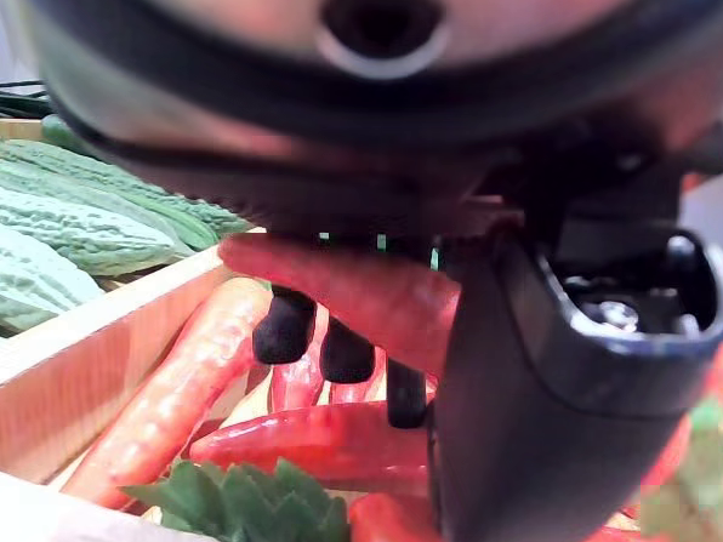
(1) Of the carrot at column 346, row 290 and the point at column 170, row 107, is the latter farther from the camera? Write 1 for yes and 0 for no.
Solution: 0
